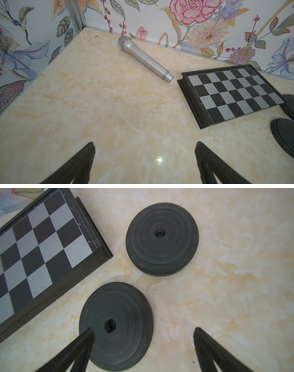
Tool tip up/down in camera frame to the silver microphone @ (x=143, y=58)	up
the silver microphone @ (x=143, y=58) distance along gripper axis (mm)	278
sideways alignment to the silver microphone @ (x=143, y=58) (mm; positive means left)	7
